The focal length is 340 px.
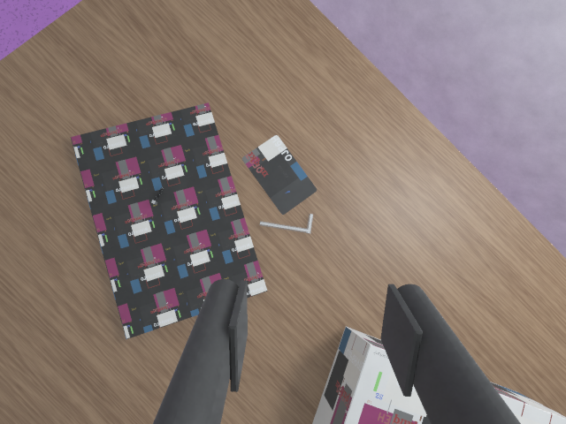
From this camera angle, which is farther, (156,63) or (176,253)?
(156,63)

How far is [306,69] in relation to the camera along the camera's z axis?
1.414 feet

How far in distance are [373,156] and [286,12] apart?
0.720ft

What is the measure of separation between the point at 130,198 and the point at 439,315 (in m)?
0.36

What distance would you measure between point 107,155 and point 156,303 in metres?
0.17

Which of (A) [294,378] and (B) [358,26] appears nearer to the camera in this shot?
(A) [294,378]

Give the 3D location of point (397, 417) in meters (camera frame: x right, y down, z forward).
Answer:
(0.107, 0.193, 0.315)

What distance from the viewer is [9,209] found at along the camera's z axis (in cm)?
37.0

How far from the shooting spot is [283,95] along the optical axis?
423 millimetres

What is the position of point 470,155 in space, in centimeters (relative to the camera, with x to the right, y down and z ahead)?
(47.4, -14.5, 85.0)

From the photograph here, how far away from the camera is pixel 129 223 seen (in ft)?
1.22

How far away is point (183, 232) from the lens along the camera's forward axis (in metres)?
0.38

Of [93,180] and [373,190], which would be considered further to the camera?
[373,190]

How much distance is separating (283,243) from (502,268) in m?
0.28

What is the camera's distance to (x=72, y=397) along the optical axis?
1.167ft

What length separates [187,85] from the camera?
0.41 metres

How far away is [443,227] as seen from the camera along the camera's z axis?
42.7 centimetres
